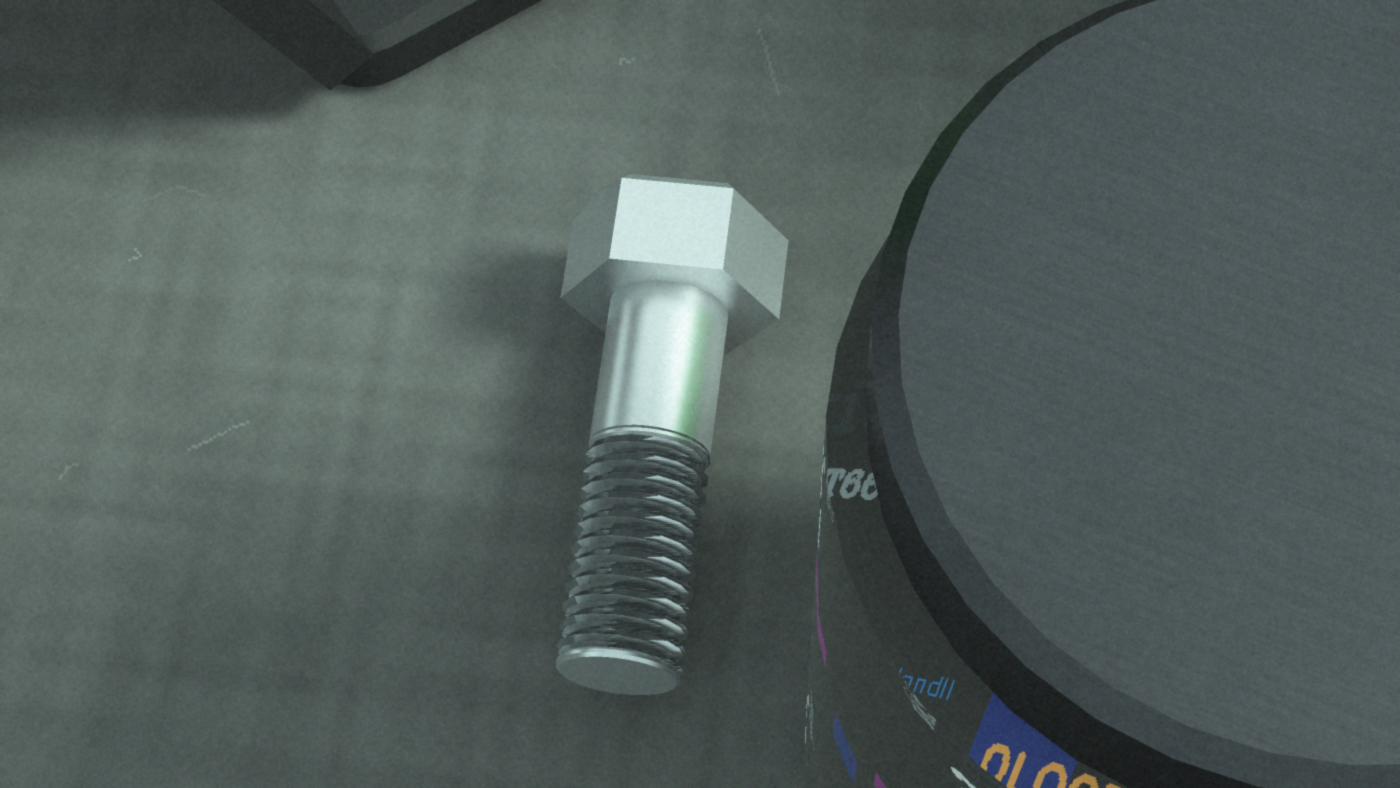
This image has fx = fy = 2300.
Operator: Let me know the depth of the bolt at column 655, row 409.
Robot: 28.6 cm, roughly.
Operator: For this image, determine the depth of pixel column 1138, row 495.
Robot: About 17.0 cm from the camera.
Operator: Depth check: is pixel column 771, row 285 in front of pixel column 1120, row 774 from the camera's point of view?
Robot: nope
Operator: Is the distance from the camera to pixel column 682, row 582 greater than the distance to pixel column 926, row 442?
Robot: yep
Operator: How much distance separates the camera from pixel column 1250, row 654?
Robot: It's roughly 16.5 cm from the lens.
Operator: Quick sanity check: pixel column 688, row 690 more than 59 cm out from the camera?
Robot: nope
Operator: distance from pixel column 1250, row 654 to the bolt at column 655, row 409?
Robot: It's about 13.0 cm.
